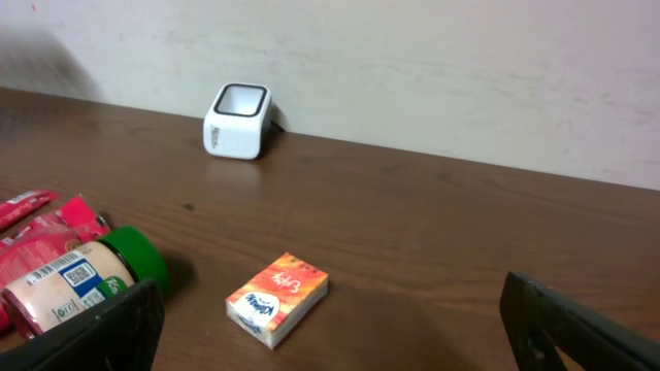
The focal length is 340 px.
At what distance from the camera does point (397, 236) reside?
38.9cm

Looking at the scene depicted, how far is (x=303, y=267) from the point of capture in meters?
0.29

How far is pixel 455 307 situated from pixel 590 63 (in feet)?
1.40

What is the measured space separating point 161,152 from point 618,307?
598 mm

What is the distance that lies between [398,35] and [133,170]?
0.44m

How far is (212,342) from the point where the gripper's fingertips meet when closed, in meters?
0.20

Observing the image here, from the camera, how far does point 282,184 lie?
18.31 inches

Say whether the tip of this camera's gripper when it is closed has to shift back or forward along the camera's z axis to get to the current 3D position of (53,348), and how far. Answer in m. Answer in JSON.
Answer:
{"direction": "back", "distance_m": 0.036}

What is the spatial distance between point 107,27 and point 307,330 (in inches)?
25.43

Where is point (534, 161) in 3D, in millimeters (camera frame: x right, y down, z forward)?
(352, -39, 563)

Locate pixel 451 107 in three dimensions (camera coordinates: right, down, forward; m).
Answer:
(0.204, -0.126, 0.548)

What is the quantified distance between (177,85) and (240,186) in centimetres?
30.6

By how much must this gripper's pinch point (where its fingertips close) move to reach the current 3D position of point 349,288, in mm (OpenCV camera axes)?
(21, 63, 221)

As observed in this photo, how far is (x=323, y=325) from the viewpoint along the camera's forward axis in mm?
278

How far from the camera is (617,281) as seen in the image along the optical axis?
13.92 inches

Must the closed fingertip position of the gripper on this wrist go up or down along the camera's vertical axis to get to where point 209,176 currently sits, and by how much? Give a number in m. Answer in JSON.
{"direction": "up", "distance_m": 0.045}

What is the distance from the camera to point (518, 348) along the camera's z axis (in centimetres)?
8.8

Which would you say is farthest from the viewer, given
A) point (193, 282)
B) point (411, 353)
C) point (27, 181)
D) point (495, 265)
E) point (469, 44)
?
point (469, 44)

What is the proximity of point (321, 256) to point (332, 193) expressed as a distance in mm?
126

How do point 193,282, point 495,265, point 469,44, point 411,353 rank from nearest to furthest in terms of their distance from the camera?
1. point 411,353
2. point 193,282
3. point 495,265
4. point 469,44

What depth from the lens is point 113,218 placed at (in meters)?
0.37

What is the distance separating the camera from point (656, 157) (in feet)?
1.71

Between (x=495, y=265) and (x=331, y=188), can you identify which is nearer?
(x=495, y=265)

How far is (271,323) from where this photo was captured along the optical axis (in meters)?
0.24

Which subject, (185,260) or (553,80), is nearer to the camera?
(185,260)

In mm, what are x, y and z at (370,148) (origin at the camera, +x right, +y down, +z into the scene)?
(77, -62, 594)

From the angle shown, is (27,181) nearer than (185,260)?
No
